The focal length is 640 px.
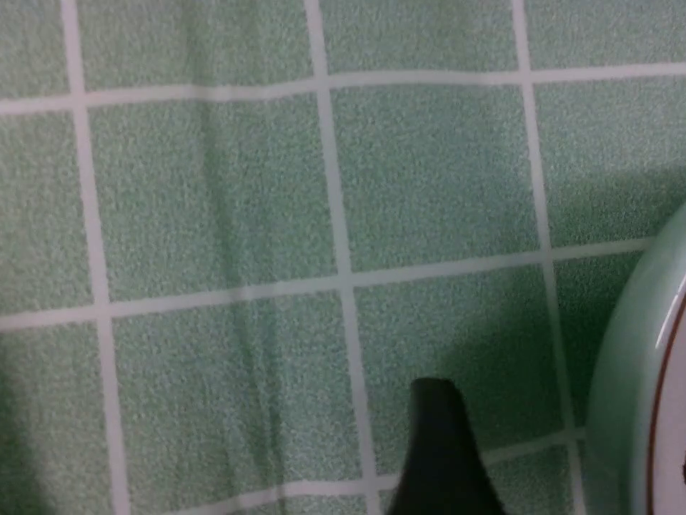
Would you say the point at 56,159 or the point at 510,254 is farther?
the point at 510,254

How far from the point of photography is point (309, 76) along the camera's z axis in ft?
0.45

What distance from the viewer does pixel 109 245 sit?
127 mm

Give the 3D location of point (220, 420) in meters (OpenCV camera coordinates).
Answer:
(-0.025, 0.033, 0.131)

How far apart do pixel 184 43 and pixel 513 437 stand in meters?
0.11

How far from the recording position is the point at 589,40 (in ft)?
0.49

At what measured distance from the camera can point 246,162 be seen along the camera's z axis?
0.13 metres

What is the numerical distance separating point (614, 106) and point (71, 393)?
134mm

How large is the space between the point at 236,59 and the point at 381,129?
0.110ft

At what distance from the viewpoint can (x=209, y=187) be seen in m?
0.13

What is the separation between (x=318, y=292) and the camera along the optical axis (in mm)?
136

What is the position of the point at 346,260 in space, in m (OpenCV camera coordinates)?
(0.001, 0.001, 0.137)

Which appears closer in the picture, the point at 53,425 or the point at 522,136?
the point at 53,425

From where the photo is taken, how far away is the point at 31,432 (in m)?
0.12

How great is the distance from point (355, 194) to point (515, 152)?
39mm

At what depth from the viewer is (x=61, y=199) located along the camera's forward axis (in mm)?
125

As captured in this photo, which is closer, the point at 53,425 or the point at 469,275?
the point at 53,425

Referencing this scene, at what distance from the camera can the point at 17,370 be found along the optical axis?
0.401 ft

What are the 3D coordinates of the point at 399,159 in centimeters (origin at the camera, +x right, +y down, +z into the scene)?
(1.2, -2.1, 14.1)

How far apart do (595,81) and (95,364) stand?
0.12m

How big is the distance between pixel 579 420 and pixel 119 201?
112mm
